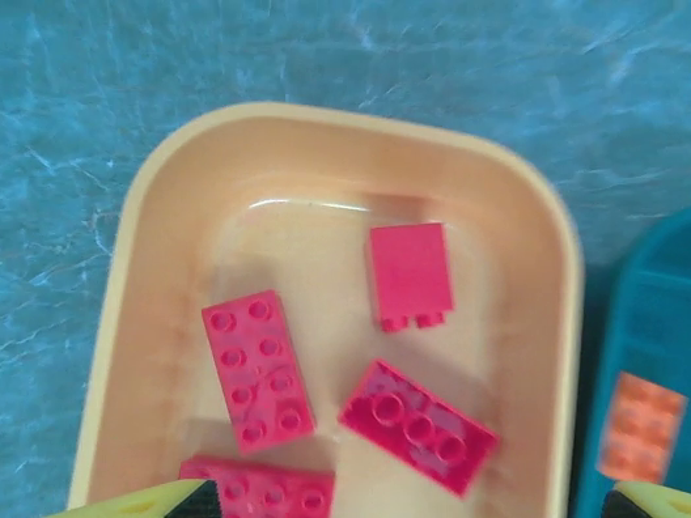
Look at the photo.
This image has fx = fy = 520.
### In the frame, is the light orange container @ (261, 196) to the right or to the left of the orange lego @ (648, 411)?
Left.

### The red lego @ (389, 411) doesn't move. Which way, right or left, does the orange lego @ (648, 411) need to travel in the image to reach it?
Left.

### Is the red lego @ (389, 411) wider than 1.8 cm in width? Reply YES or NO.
YES.

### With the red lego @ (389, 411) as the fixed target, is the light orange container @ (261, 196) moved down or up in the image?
Down.

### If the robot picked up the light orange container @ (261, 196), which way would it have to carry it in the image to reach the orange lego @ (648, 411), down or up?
Down.

